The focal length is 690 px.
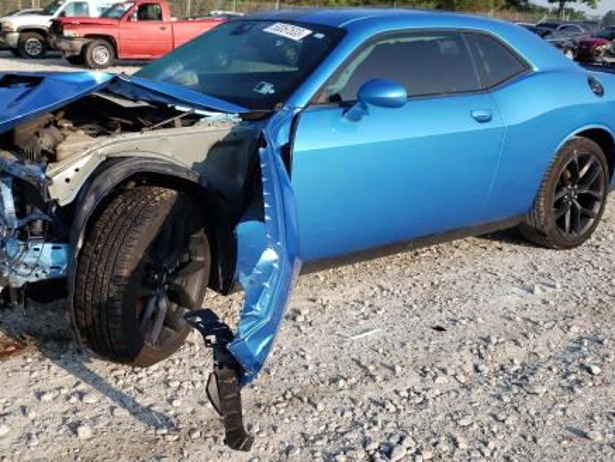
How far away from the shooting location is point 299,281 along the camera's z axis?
13.7 ft

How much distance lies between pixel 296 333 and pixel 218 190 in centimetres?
88

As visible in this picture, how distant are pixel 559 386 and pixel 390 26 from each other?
6.68 feet

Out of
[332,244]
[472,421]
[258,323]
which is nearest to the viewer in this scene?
[258,323]

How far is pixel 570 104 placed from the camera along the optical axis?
4469mm

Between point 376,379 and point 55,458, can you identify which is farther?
point 376,379

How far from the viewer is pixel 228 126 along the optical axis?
10.5 feet

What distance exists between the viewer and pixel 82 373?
3.08m

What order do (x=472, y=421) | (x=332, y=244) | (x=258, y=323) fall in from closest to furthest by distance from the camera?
(x=258, y=323) → (x=472, y=421) → (x=332, y=244)

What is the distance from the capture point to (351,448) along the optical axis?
2.71m

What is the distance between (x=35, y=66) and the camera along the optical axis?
16329 millimetres

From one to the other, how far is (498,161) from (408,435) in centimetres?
189

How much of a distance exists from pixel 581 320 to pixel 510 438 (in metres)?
1.36

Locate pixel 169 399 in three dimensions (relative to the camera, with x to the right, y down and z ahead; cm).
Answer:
(-59, 72, 295)

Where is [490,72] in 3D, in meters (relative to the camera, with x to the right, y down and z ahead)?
(1.10, -0.95, 4.17)

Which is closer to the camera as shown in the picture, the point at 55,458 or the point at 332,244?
the point at 55,458

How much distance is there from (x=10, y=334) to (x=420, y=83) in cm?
251

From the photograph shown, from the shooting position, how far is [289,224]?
9.23 feet

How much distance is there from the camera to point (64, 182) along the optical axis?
2707 millimetres

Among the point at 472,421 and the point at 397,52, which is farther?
the point at 397,52

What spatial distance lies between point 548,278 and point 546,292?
0.24 metres

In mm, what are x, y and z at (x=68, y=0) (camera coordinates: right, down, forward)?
(-6827, -6565, 19227)

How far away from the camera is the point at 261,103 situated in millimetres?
3400
